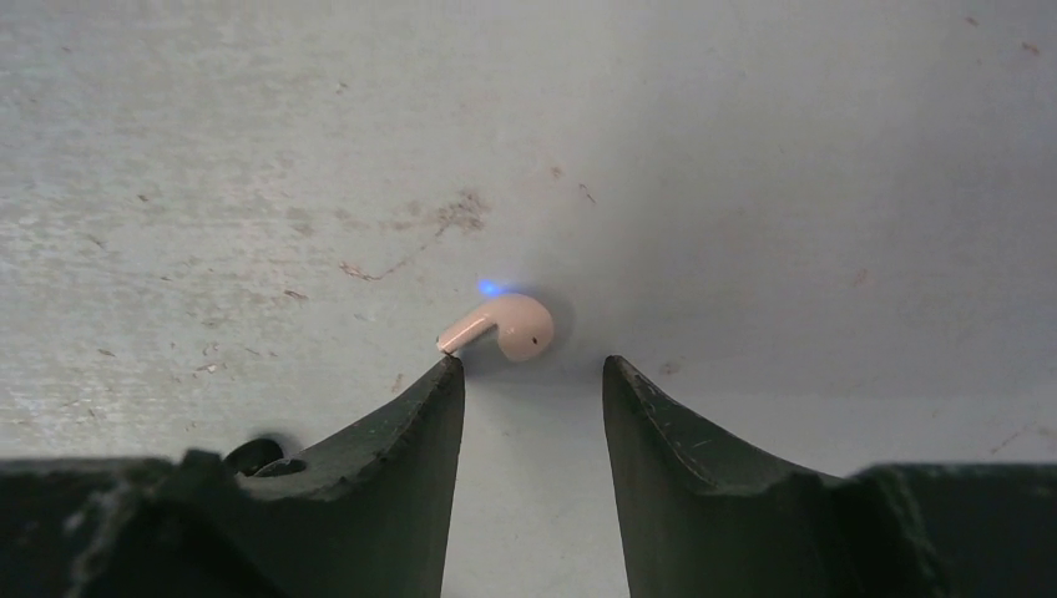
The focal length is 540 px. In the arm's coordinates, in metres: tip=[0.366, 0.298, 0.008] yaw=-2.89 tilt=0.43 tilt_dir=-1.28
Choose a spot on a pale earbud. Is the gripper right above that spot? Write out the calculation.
Pale earbud: pixel (515, 314)
Going straight down, the gripper lands at: (530, 362)
Gap right in the picture ≈ -0.004 m
Gap up in the picture ≈ 0.017 m
Picture right, in the arm's axes = (cos(yaw), sin(yaw)) = (cos(-2.89), sin(-2.89)) = (-0.969, -0.249)
Picture up, in the arm's axes = (-sin(yaw), cos(yaw)) = (0.249, -0.969)
Move = gap right * picture right + gap up * picture up = -0.004 * (-0.969, -0.249) + 0.017 * (0.249, -0.969) = (0.008, -0.015) m
Goal = tip + move = (0.366, 0.298) + (0.008, -0.015) = (0.374, 0.283) m
Distance to move = sqrt(0.008^2 + (-0.015)^2) = 0.017 m
Lined up (within 0.02 m)? 0.017 < 0.02, so yes
